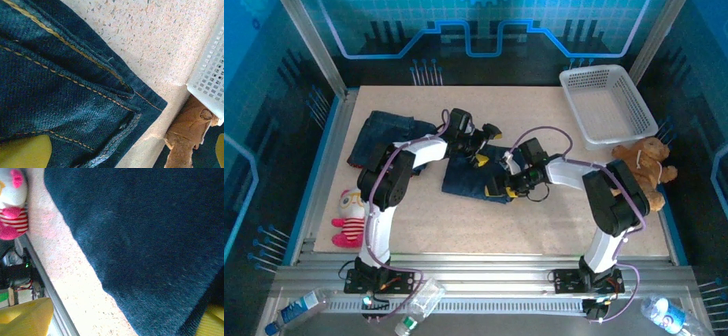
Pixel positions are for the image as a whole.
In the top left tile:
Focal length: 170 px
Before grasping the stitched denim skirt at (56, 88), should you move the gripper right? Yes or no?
no
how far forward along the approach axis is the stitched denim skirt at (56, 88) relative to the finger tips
roughly 5 millimeters
